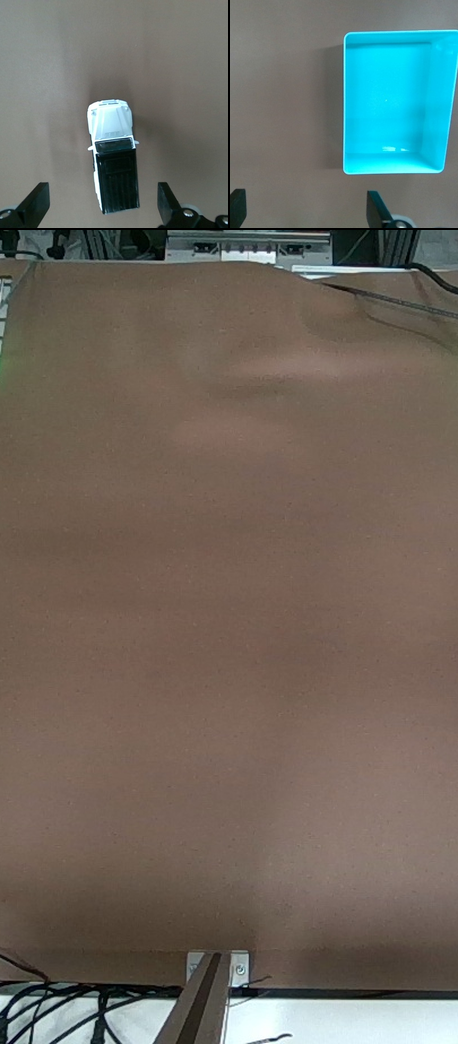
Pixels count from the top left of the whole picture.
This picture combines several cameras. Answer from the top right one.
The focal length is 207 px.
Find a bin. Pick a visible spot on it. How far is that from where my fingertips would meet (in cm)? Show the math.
Where the fingertips would meet: at (308, 194), depth ~ 16.4 cm
Bin: at (349, 102), depth ~ 55.8 cm
Forward = object depth - fingertip depth = 55.8 - 16.4 = 39.4 cm
Right of the fingertips ~ 8.6 cm
Down from the fingertips ~ -10.4 cm
Total distance = sqrt(forward**2 + right**2 + down**2) = sqrt(39.4**2 + 8.6**2 + (-10.4)**2) = 41.6 cm
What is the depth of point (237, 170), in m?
0.615
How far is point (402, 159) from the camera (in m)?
0.556
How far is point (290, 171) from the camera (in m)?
0.613
